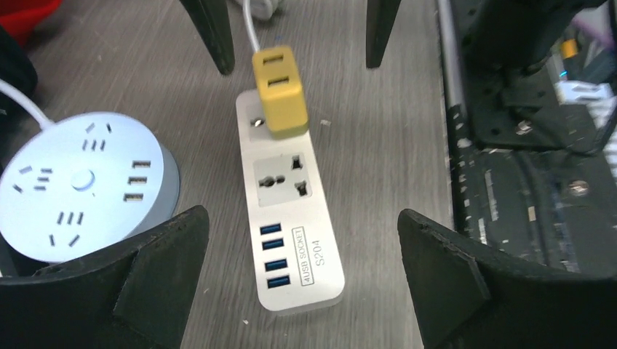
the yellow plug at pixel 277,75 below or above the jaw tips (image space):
above
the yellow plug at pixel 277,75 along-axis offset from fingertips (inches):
3.1
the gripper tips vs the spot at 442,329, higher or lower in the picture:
higher
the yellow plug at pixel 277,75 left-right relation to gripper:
left
